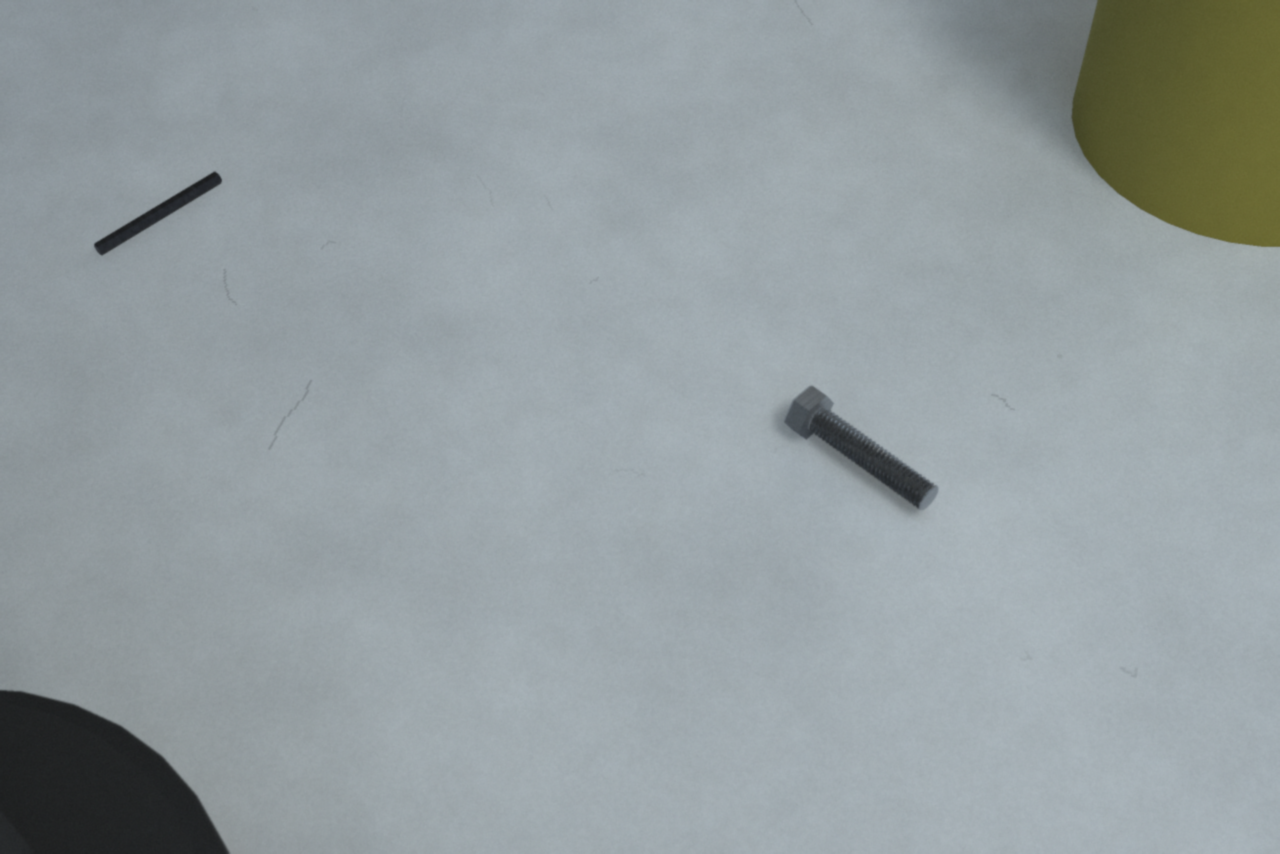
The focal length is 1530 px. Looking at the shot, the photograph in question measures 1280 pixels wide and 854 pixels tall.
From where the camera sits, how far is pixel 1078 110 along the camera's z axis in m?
0.36

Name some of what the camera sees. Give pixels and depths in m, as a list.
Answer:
- bolt (857,447): 0.303 m

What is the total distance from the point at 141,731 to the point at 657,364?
0.413 feet

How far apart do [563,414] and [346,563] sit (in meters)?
0.06

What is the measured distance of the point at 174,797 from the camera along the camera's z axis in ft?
0.75

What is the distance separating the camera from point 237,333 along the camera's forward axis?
1.098 ft

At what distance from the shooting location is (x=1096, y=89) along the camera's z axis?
35.1 cm

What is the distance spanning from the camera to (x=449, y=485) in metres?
0.31

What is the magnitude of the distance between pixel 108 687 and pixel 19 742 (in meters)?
0.04

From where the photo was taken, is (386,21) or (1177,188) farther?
(386,21)

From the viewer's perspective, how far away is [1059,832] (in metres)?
0.26

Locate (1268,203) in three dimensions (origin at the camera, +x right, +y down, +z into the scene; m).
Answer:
(0.137, -0.049, 0.334)

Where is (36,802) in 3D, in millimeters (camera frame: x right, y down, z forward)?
(-90, 56, 229)

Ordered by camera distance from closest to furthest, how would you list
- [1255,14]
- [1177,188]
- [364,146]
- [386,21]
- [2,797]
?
1. [2,797]
2. [1255,14]
3. [1177,188]
4. [364,146]
5. [386,21]

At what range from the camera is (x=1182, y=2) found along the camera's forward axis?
31.3 centimetres

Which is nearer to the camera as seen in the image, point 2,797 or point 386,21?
point 2,797

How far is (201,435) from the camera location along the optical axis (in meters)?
0.32

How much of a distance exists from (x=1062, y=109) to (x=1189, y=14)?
0.06 m
